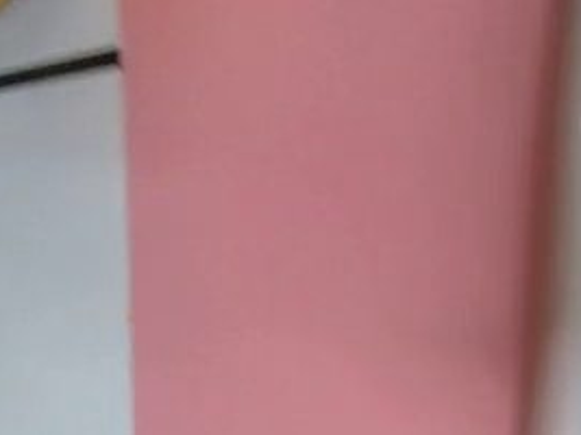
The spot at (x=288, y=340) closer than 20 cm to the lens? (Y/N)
Y
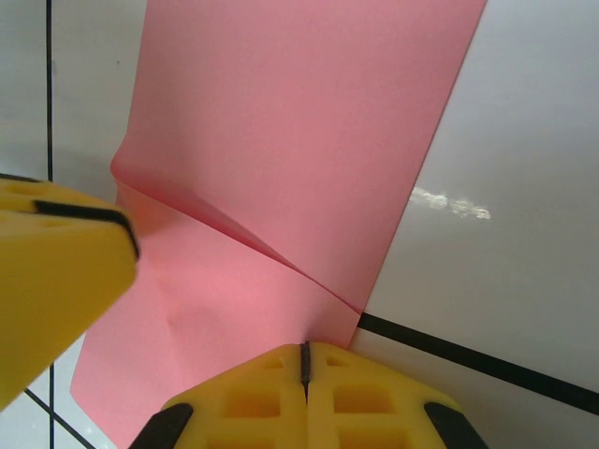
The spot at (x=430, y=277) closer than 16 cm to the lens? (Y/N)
Y
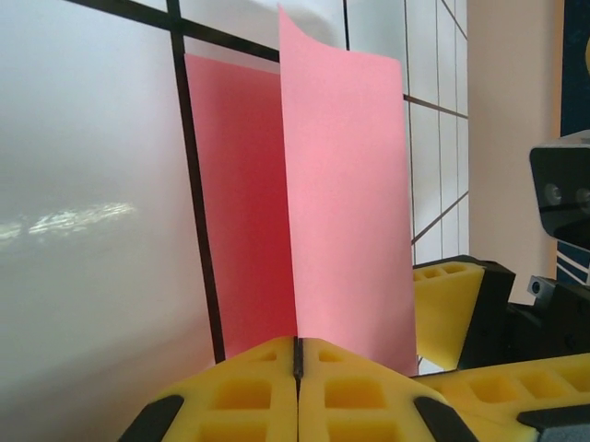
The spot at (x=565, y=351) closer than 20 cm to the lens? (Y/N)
Y
